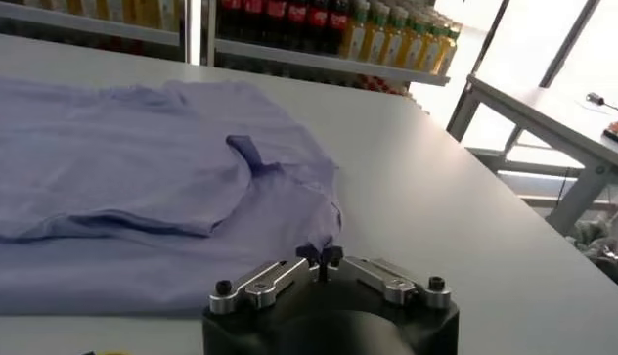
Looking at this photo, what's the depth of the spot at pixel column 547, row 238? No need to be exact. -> 35 cm
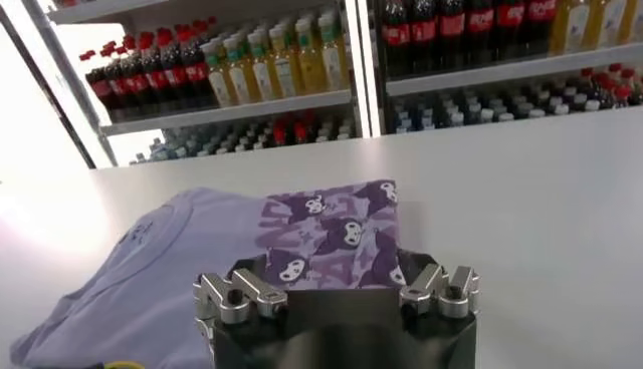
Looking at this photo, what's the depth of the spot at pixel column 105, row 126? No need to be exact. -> 115 cm
